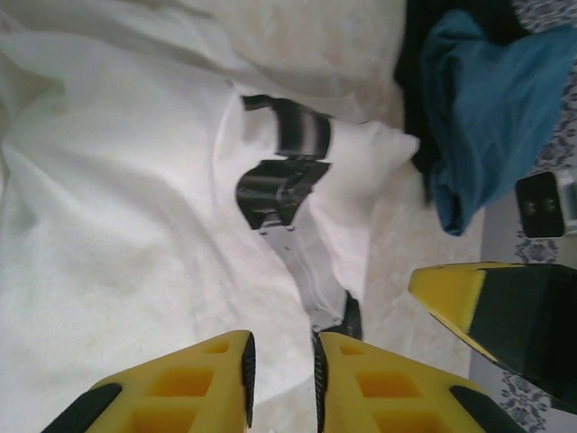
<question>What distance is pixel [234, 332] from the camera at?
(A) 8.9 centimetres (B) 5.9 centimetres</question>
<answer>A</answer>
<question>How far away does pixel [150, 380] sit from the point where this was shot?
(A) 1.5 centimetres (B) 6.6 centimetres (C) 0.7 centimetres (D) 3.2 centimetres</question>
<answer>B</answer>
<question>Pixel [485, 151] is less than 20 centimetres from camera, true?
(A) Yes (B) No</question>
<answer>B</answer>
